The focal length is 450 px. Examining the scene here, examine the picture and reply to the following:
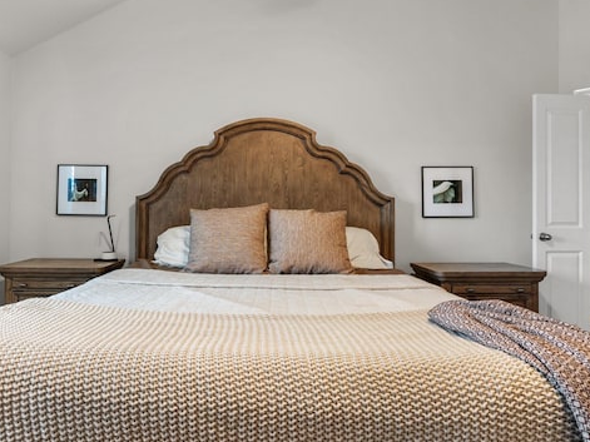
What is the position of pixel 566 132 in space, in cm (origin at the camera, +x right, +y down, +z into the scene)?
(182, -60, 321)

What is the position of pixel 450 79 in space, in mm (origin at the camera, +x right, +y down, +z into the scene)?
(1112, -1023, 3379)

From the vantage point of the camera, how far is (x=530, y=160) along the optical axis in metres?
3.45

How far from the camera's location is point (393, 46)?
3.35 metres

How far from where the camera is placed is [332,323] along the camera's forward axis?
1.45 metres

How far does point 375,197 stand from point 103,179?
1.93 meters

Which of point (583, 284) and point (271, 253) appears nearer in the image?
point (271, 253)

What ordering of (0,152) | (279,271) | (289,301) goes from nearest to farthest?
(289,301), (279,271), (0,152)

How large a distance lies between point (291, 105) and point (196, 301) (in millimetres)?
1939

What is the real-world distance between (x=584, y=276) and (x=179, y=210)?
278cm

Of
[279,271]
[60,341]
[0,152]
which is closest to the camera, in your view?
[60,341]

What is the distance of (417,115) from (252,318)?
7.83ft

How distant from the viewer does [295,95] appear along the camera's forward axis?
3.27m

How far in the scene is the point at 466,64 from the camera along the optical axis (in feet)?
11.1

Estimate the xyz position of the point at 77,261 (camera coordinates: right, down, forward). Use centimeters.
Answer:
(-149, 27, 299)

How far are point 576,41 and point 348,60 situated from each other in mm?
1609

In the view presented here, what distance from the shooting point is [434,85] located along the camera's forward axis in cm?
337

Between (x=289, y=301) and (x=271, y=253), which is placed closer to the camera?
(x=289, y=301)

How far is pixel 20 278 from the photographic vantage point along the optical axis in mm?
2599

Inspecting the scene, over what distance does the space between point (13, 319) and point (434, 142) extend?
2896 mm

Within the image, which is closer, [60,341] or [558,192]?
[60,341]

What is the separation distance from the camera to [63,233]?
125 inches

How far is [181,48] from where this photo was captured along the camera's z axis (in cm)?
322
